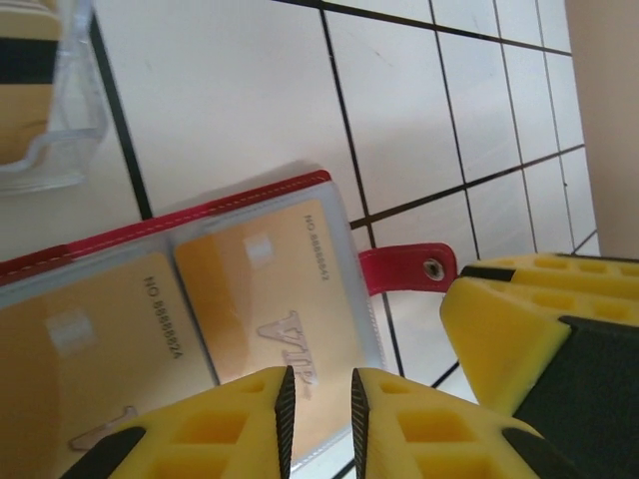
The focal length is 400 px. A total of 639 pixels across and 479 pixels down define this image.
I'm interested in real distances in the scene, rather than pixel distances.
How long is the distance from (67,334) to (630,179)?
559 millimetres

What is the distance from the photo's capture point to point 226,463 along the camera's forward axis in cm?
5.6

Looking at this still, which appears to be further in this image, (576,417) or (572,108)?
(572,108)

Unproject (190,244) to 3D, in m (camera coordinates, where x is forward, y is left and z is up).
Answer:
(0.118, 0.038, -0.001)

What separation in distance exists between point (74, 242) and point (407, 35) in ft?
0.657

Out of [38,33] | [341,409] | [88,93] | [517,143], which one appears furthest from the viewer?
[517,143]

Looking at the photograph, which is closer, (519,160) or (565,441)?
(565,441)

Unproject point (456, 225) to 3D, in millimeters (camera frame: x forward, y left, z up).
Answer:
(244, -86, 10)

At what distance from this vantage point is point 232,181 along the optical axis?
141 mm

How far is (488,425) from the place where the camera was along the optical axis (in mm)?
64

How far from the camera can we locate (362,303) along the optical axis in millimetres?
156

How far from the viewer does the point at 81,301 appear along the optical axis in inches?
3.86

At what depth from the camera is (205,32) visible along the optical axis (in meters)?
0.137

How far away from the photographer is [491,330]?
0.106 metres

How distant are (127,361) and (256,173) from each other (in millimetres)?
78

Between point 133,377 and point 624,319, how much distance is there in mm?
124

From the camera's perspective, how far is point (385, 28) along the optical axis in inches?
8.16
